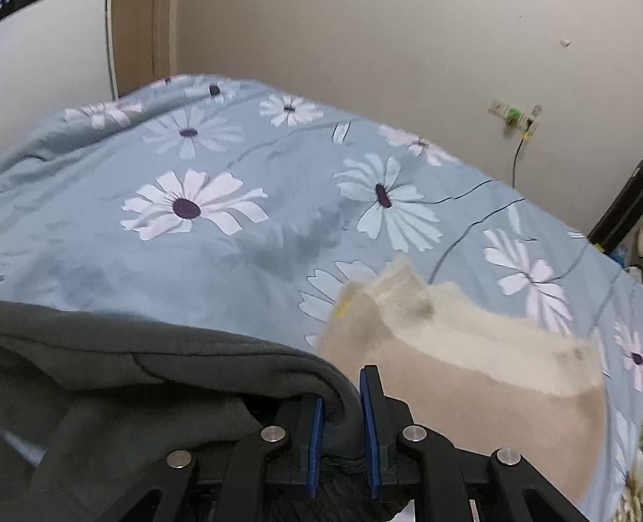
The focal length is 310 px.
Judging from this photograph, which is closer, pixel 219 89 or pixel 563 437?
pixel 563 437

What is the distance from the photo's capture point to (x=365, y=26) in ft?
4.230

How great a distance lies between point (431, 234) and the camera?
41.8 centimetres

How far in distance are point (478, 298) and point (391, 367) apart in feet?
0.573

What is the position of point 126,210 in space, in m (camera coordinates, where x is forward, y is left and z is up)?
(0.396, 0.294, 0.082)

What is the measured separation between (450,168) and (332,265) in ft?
1.133

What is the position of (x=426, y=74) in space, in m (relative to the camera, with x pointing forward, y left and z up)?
(1.304, -0.512, 0.965)

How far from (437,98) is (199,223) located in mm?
1459

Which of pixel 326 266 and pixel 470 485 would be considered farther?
pixel 326 266

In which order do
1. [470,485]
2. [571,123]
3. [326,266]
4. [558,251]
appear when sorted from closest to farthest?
[470,485]
[326,266]
[558,251]
[571,123]

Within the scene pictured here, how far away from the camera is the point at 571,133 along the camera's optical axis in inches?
39.98

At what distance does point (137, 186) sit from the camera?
0.436 meters

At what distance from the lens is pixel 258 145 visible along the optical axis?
526 millimetres

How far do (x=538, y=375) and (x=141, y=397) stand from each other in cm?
33.2

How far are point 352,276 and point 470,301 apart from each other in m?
0.140

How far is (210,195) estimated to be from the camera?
42.4 centimetres

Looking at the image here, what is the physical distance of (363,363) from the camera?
0.244 meters

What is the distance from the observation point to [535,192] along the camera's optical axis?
130.8 centimetres

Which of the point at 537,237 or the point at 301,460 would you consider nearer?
the point at 301,460

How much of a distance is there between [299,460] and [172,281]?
21.3 centimetres

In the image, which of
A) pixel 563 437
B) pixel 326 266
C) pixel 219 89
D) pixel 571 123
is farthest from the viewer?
pixel 571 123

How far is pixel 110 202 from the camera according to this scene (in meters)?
0.409

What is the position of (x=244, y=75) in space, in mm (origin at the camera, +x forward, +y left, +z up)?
(1904, 569, 1356)
